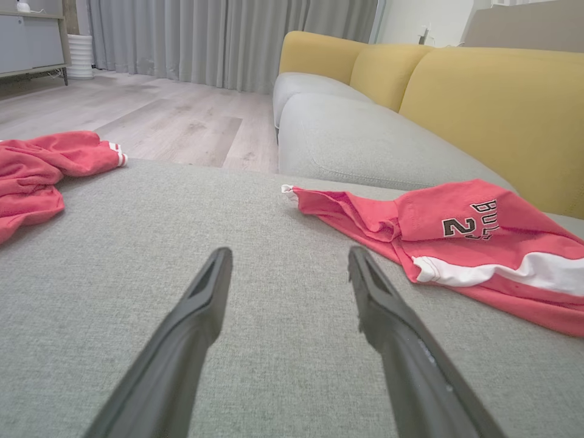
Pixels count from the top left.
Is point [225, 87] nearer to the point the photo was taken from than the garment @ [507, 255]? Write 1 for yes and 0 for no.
0
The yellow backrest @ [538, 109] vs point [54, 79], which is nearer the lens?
the yellow backrest @ [538, 109]
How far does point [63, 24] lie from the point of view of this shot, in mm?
2237 mm
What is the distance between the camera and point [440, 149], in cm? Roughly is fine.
85 cm
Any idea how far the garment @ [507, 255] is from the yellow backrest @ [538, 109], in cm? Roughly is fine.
72 cm
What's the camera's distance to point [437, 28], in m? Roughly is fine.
1.94 m
